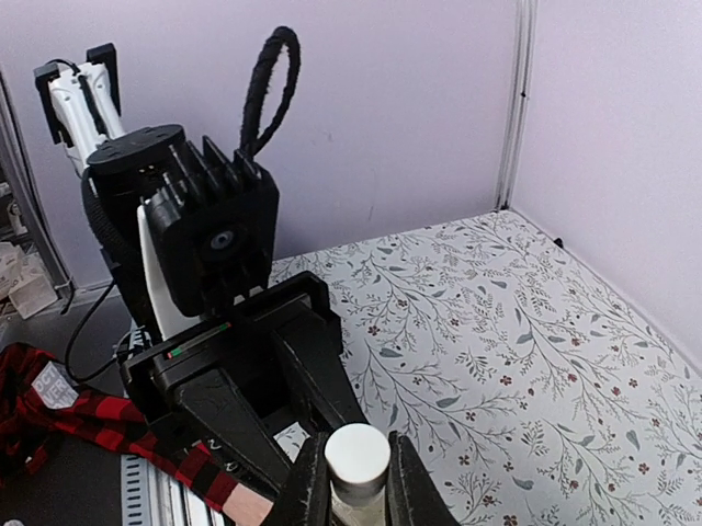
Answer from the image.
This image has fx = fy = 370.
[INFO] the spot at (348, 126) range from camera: 0.67 metres
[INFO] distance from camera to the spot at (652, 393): 0.41 metres
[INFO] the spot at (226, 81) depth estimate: 0.55 metres
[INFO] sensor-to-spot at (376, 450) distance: 0.08 metres
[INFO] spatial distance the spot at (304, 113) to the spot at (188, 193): 0.60 metres
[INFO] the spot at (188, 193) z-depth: 0.08 metres
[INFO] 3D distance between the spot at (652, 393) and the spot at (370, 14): 0.77 metres
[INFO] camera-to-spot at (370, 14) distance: 0.56 metres
